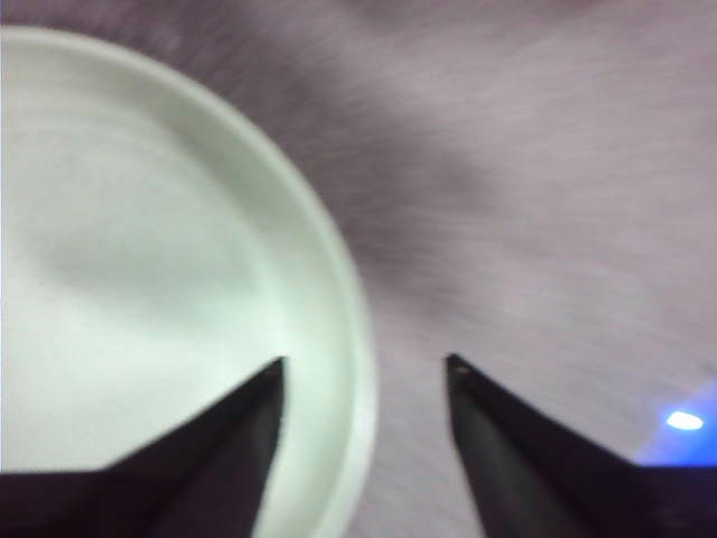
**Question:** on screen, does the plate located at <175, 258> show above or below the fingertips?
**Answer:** Above.

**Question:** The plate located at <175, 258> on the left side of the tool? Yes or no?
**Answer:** Yes.

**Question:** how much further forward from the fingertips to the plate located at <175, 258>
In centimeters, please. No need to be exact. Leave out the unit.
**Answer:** 4

